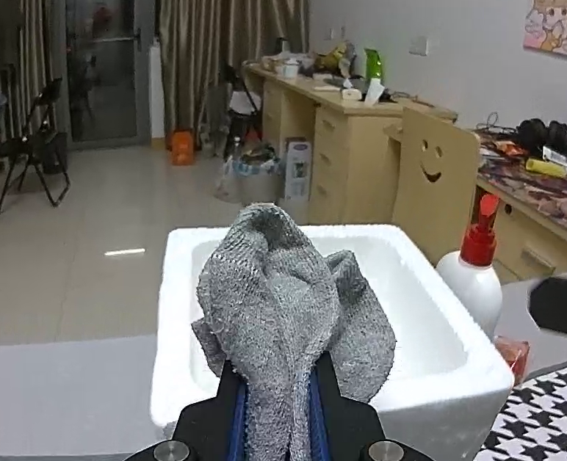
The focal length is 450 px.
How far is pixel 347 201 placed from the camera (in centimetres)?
192.4

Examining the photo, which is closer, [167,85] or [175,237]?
[175,237]

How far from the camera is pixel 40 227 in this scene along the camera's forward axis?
2280 mm

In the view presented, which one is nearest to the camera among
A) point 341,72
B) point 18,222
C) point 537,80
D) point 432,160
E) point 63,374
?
point 63,374

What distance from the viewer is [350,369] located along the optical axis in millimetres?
134

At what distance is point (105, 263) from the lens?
199.7 cm

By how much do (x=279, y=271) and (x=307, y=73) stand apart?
9.326 ft

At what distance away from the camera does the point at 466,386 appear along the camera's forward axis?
0.191 meters

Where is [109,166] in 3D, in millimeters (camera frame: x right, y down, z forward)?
(-1331, -500, 3264)

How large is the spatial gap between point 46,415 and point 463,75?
6.649 feet

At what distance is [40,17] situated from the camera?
2857 mm

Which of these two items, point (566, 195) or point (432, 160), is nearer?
point (566, 195)

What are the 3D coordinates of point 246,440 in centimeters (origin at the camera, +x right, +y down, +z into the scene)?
(-0.8, 4.6, 9.3)

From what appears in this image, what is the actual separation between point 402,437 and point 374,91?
1850mm

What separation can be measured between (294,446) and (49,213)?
9.002 ft

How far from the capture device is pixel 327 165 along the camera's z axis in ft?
6.737

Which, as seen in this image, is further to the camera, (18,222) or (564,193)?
(18,222)

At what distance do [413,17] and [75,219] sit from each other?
217.6 centimetres

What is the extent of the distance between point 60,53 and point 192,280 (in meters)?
3.717

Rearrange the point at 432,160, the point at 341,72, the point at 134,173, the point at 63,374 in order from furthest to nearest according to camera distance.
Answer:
the point at 134,173
the point at 341,72
the point at 432,160
the point at 63,374

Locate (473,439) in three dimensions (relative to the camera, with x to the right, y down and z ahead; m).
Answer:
(0.101, 0.110, 0.206)

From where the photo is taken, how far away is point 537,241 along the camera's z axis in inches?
35.96

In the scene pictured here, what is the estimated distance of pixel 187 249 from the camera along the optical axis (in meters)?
0.295
